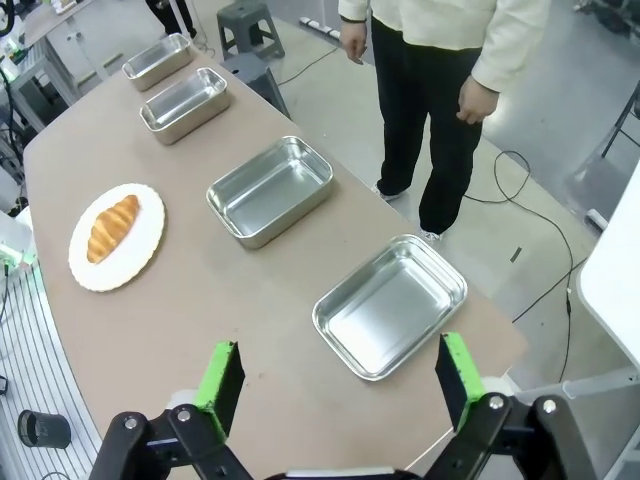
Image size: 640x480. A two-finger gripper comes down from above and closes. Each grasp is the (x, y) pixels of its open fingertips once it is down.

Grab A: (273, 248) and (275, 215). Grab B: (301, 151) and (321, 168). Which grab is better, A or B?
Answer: A

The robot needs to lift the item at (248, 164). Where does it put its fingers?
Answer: [[299, 170], [321, 150]]

